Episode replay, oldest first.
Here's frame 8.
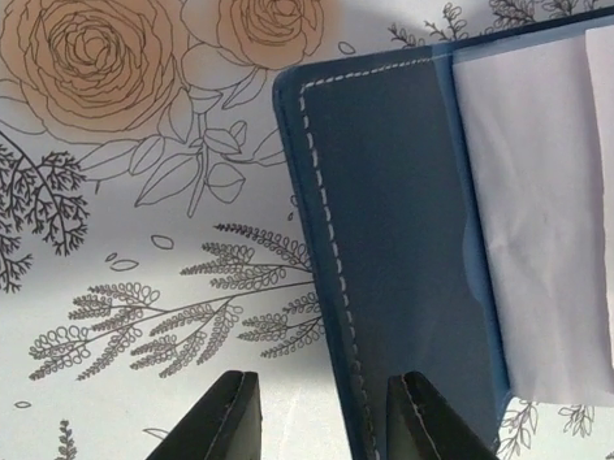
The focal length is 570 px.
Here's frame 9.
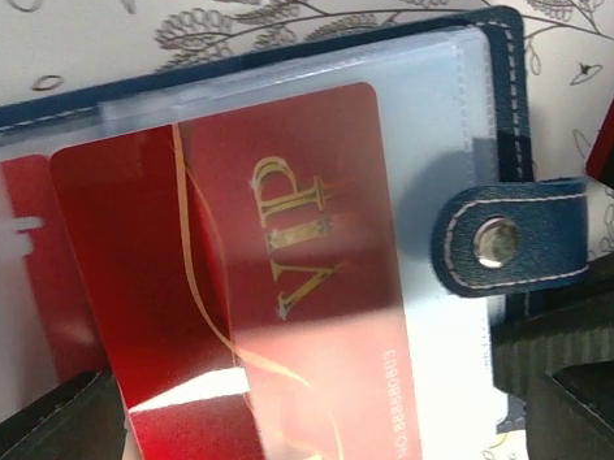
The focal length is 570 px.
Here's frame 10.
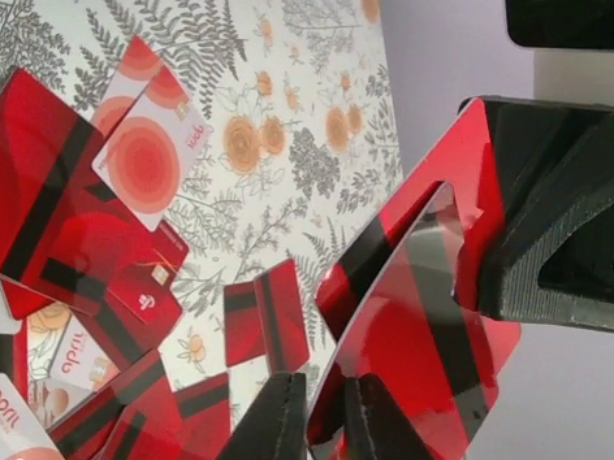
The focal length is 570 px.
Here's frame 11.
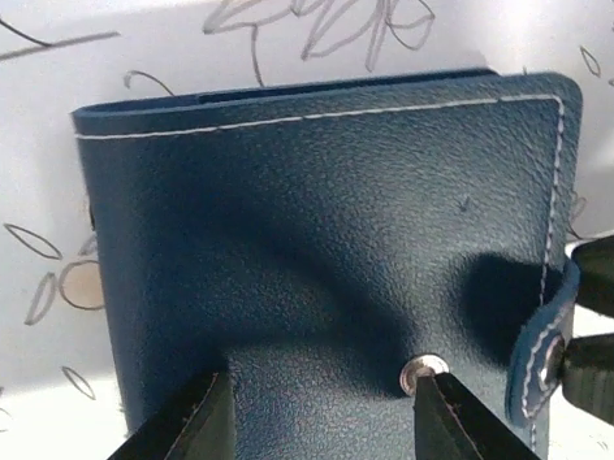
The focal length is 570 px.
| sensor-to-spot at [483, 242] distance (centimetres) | 9.6 |
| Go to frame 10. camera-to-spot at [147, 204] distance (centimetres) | 31.4 |
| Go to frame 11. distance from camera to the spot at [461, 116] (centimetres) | 8.7 |
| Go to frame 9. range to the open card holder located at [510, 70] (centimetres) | 11.0 |
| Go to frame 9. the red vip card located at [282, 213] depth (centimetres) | 9.7 |
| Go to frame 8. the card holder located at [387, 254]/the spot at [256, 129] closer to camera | card holder located at [387, 254] |
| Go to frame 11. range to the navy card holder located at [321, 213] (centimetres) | 8.8 |
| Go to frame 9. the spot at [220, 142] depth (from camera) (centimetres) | 9.0 |
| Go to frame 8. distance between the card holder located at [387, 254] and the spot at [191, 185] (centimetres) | 5.1 |
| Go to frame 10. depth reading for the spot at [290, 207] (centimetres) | 44.6 |
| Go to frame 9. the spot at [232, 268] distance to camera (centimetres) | 9.6 |
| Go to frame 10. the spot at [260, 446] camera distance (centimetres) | 6.9 |
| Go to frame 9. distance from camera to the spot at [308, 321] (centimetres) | 10.4 |
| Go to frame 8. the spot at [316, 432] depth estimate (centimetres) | 15.5 |
